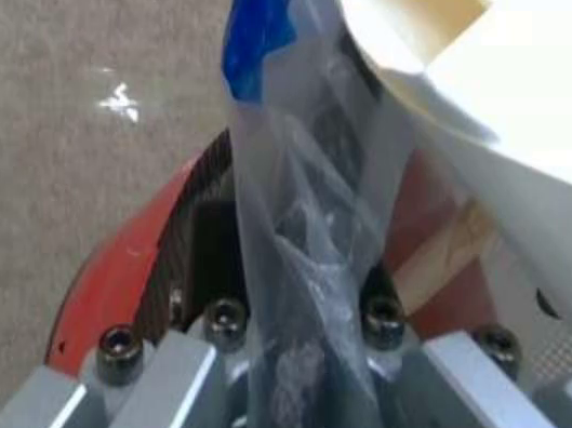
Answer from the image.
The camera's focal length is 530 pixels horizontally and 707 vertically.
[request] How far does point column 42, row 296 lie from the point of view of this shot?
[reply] 40.9 centimeters
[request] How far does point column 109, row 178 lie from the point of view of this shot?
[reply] 46.4 centimeters
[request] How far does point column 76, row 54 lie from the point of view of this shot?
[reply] 47.9 centimeters
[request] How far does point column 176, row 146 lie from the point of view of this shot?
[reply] 50.7 centimeters
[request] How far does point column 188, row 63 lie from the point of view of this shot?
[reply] 54.0 centimeters
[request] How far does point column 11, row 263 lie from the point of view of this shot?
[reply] 40.3 centimeters
